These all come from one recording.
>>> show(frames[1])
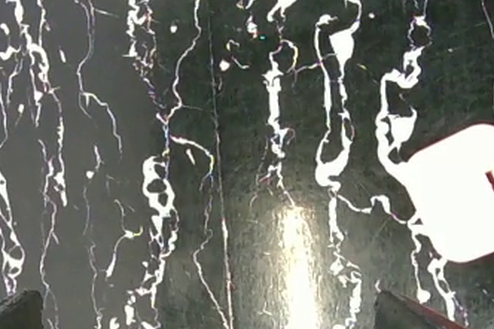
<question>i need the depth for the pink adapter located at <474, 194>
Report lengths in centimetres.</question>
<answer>31 centimeters.</answer>
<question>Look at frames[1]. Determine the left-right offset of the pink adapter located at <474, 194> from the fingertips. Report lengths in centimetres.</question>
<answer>Right 14 centimeters.</answer>
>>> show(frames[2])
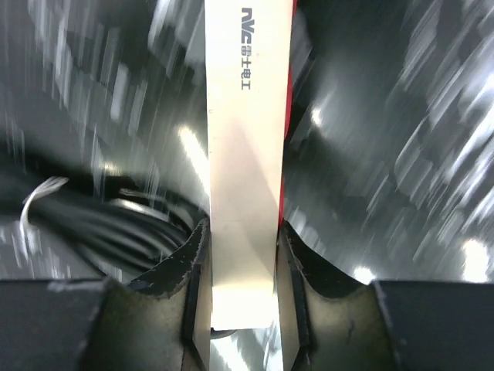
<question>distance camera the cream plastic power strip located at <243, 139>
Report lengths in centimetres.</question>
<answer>11 centimeters.</answer>
